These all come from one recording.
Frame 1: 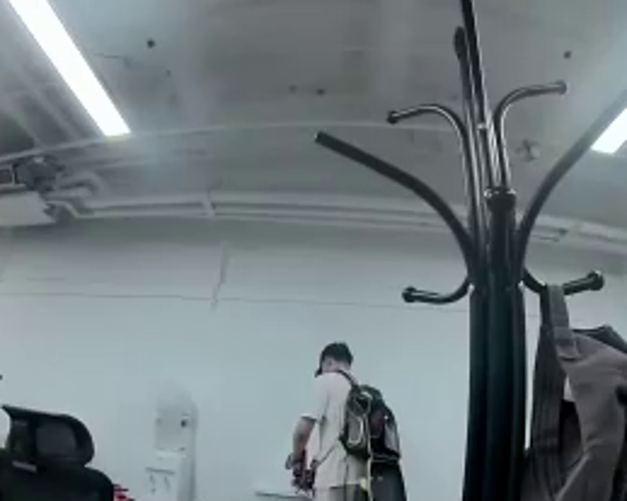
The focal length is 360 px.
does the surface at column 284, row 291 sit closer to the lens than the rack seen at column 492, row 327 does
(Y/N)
N
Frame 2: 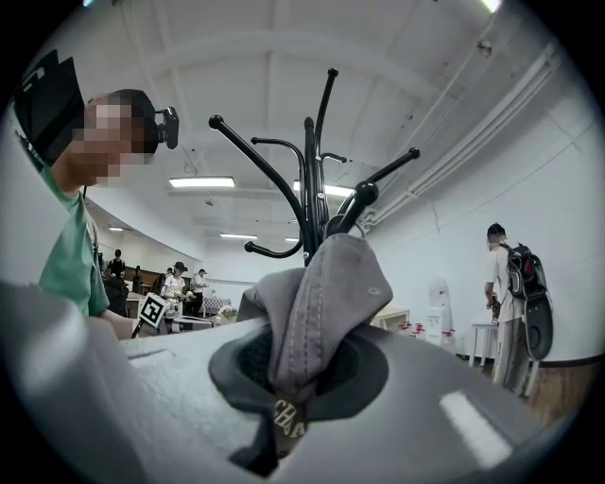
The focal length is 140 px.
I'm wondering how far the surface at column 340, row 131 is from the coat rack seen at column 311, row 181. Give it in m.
2.7
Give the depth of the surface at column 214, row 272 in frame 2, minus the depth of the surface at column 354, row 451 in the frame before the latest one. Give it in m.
3.4
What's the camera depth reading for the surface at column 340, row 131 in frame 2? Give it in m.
2.1
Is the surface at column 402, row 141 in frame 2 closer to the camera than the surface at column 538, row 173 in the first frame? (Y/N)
Y
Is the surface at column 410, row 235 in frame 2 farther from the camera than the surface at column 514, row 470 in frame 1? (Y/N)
Y
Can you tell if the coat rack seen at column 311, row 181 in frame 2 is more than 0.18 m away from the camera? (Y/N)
Y
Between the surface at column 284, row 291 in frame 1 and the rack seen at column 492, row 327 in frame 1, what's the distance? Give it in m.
2.8
